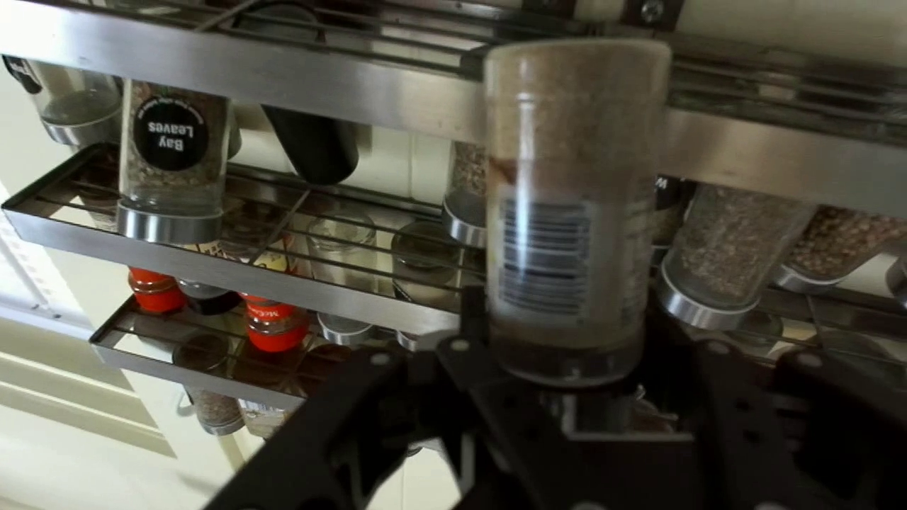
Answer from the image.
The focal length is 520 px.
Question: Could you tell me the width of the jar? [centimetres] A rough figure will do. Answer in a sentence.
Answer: The jar has a width of 4 centimetres.

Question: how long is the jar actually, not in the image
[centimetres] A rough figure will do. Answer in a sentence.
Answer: End to end, the jar spans about 8 centimetres.

